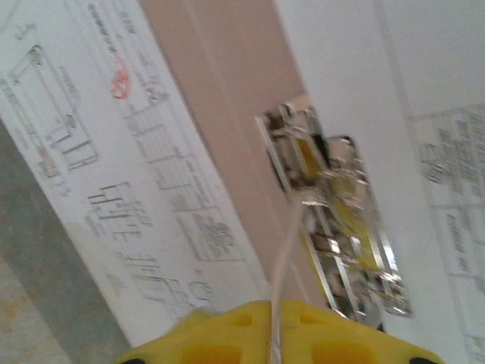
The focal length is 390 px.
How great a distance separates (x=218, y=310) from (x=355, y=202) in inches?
5.18

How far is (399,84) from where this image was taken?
10.2 cm

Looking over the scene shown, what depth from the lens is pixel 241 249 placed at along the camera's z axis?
0.18 m

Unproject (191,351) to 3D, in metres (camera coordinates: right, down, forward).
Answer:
(-0.009, 0.031, 0.072)

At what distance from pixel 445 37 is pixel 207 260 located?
0.507 ft

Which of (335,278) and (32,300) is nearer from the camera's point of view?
(335,278)

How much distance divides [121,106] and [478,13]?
0.522 feet

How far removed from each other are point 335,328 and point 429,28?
0.07m

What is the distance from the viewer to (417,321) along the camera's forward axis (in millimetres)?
134

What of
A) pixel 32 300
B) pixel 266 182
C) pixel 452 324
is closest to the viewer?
pixel 452 324

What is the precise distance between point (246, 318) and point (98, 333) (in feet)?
1.31

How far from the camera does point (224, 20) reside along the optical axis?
13.1cm

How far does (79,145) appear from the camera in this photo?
0.24 metres

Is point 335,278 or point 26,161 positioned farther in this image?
point 26,161

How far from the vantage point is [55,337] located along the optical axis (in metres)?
0.61

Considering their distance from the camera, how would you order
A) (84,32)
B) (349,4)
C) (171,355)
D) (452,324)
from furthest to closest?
1. (84,32)
2. (452,324)
3. (349,4)
4. (171,355)

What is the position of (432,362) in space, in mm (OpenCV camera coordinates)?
(31, 30, 61)

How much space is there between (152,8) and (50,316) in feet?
1.68

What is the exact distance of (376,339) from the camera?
6.9cm

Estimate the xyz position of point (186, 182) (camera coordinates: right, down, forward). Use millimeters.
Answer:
(-26, 0, 186)

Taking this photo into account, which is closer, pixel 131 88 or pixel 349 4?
pixel 349 4

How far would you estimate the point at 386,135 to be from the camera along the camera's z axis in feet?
0.36

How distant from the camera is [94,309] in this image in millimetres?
395
